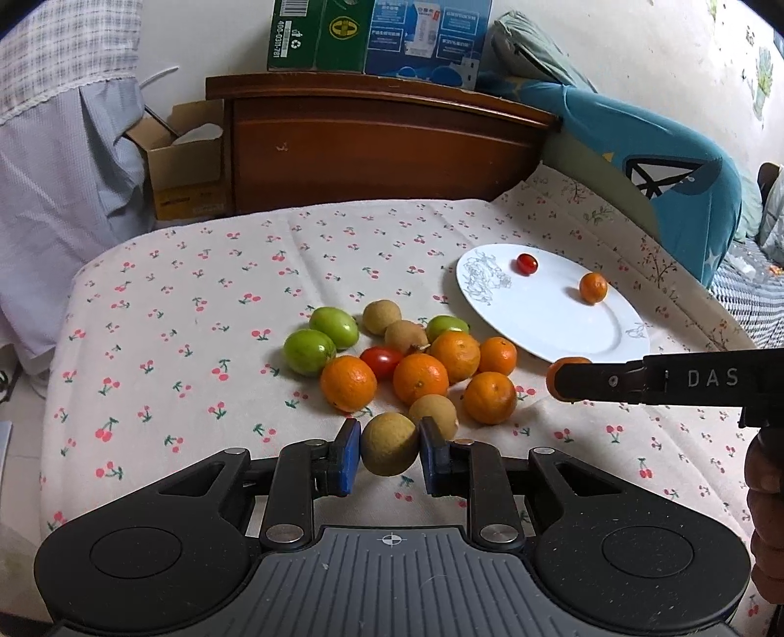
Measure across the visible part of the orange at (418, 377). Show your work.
True span ≈ 3.2 cm
Opposite edges: (393, 385), (445, 369)
Span in pixels = √((445 - 393)² + (385 - 369)²) = 54 px
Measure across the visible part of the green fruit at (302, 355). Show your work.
True span ≈ 2.9 cm
Opposite edges: (291, 369), (323, 333)
Span in pixels = √((323 - 291)² + (369 - 333)²) = 48 px
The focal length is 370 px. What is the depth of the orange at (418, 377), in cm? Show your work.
Depth = focal length · true span / span in pixels = 370 · 3.2 / 54 = 21.9 cm
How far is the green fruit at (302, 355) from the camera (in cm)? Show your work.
Depth = focal length · true span / span in pixels = 370 · 2.9 / 48 = 22.4 cm
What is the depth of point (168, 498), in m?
0.06
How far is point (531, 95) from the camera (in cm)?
48.6
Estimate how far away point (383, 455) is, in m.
0.13
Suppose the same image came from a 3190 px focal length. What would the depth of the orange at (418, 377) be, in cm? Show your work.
Depth = focal length · true span / span in pixels = 3190 · 3.2 / 54 = 189.0 cm
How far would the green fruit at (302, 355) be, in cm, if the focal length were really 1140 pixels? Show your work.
Depth = focal length · true span / span in pixels = 1140 · 2.9 / 48 = 68.9 cm
